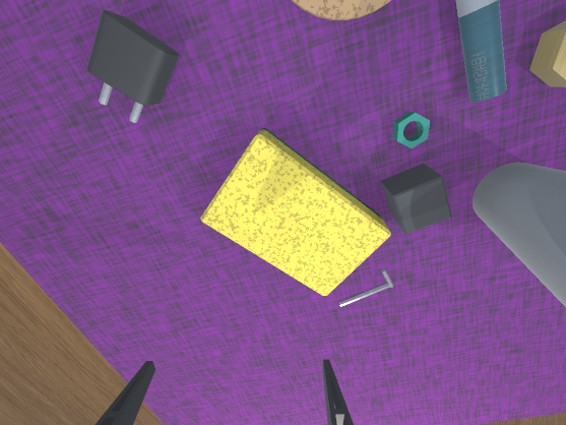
(1) From the camera's viewpoint, is the block at (417, 197) closer in than the hex key at (371, 291)? Answer yes or no.
Solution: Yes.
(2) If you stretched a string from the cup at (561, 234) straight to the battery at (481, 34), how long would it be in inches? A rough figure will do.
Solution: 4
(3) Tell me which of the nut at (419, 132) and the plug at (130, 62) sits nearer to the lens.
Solution: plug
